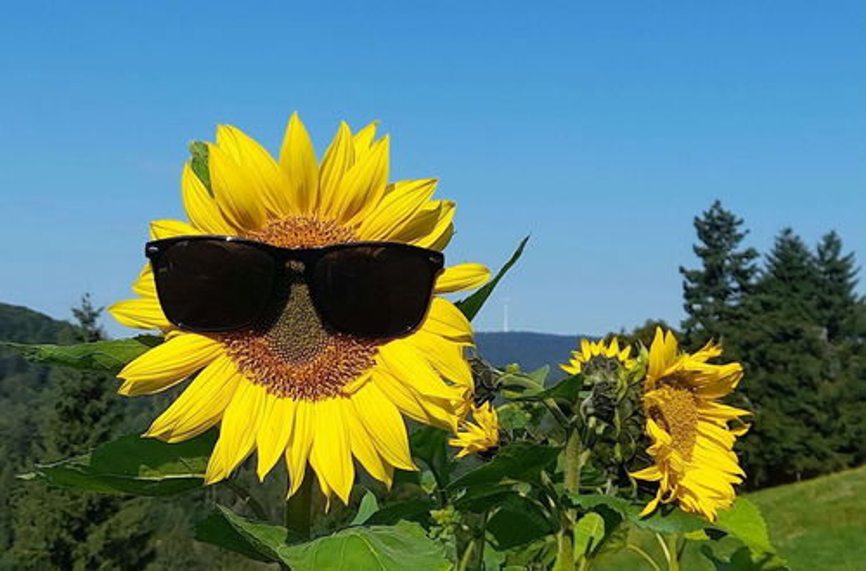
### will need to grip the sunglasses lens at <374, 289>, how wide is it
5.8 centimeters

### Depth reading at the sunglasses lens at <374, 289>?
76.6 centimeters

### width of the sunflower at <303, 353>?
18.3 centimeters

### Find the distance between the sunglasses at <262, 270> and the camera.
76.0 centimeters

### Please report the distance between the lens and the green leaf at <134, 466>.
79.3 centimeters

